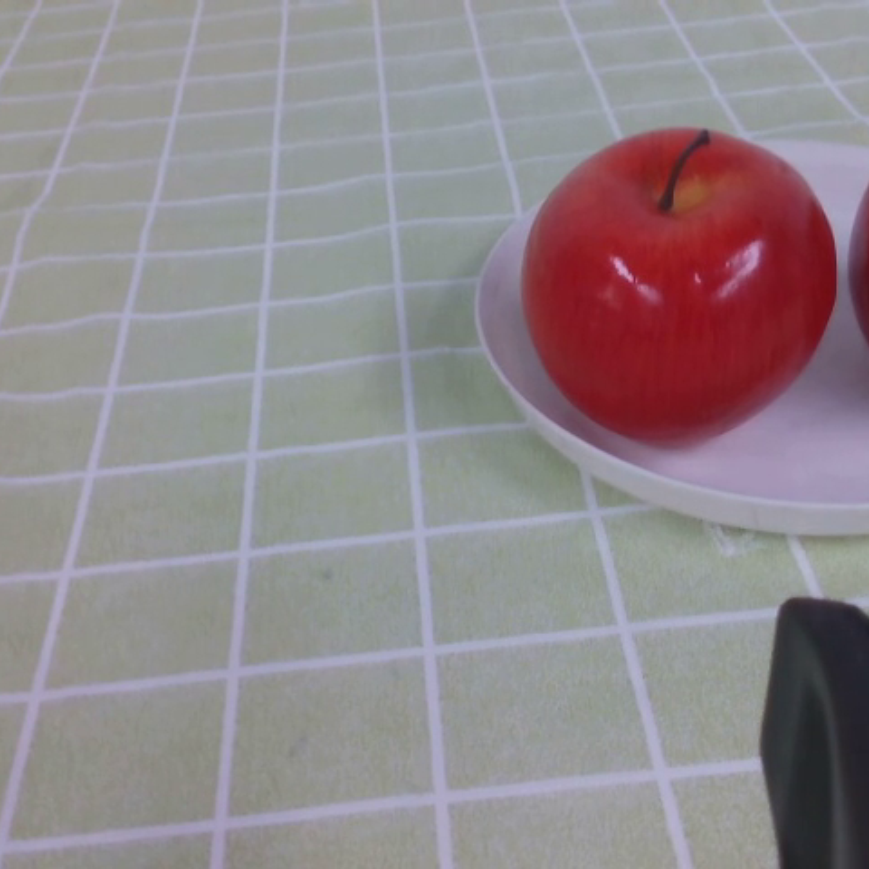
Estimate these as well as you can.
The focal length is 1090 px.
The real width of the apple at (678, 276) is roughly 82 mm.
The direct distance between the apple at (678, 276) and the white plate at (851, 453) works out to 81 mm.
